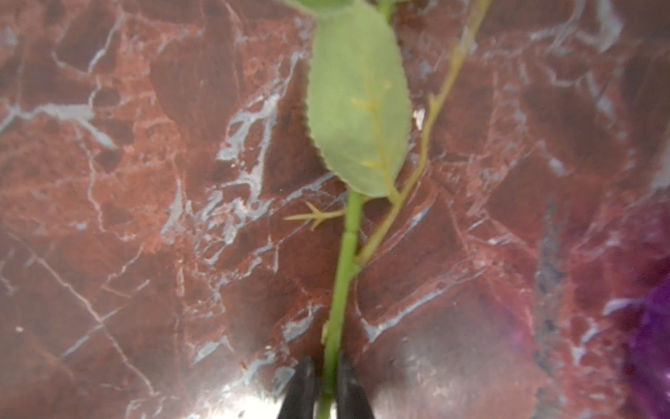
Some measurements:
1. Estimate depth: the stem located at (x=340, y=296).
It's 95 mm away.
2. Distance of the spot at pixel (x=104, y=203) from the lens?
About 91 mm from the camera.
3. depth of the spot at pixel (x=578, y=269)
The spot at pixel (x=578, y=269) sits about 99 mm away.
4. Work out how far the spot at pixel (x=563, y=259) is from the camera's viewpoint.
Roughly 98 mm.
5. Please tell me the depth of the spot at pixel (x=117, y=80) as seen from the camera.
Estimated at 90 mm.
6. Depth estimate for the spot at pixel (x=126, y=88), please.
Around 90 mm.
